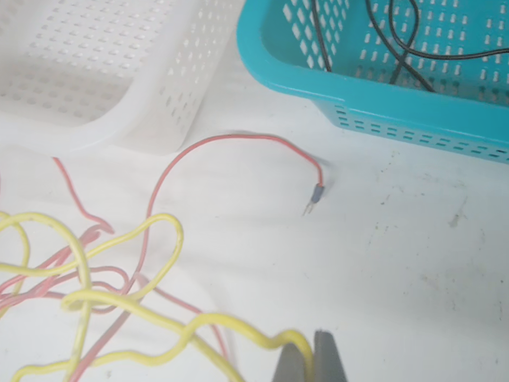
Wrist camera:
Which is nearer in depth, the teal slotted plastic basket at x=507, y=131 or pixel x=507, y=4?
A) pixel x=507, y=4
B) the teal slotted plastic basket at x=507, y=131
B

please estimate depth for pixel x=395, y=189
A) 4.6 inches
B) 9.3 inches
B

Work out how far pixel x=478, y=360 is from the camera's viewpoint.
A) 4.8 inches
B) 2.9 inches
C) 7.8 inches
C

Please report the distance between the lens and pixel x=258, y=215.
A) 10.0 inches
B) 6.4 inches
A

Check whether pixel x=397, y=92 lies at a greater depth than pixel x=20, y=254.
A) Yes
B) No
B

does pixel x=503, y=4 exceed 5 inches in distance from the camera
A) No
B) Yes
B

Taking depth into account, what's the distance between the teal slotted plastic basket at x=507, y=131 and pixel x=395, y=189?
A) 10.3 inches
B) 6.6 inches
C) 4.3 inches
C

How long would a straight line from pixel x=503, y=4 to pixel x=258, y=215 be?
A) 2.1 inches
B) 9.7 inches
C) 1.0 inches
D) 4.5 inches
B

